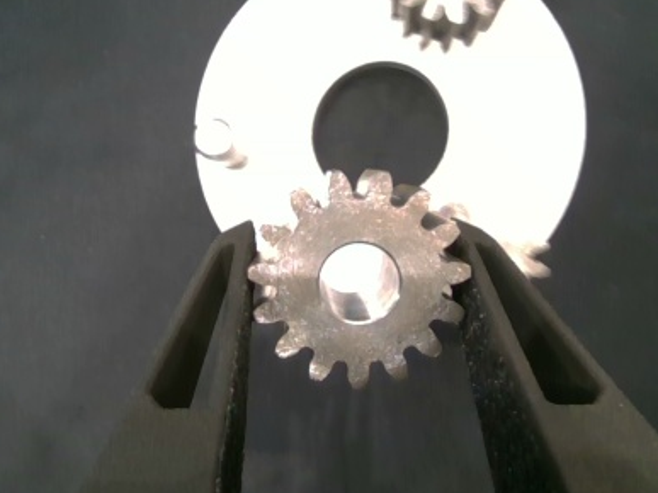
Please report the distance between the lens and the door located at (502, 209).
The camera can't see the door from here.
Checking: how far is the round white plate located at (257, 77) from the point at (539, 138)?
About 103 mm.
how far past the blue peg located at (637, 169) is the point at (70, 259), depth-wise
I can't see the blue peg here.
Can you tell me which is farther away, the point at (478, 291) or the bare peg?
The bare peg.
